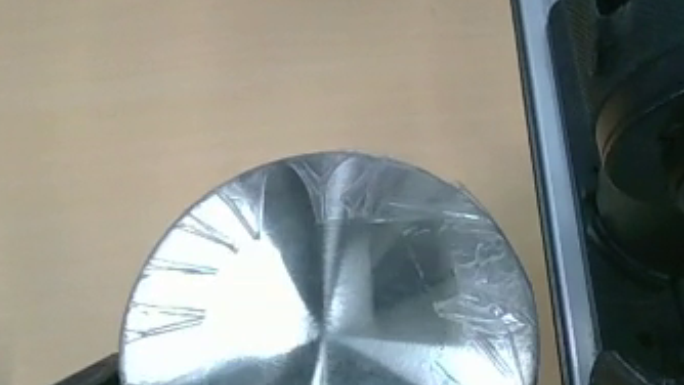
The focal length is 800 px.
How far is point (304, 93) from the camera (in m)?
0.323
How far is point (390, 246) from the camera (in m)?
0.121
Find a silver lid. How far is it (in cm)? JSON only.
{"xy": [330, 338], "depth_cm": 11.7}
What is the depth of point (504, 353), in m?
0.116
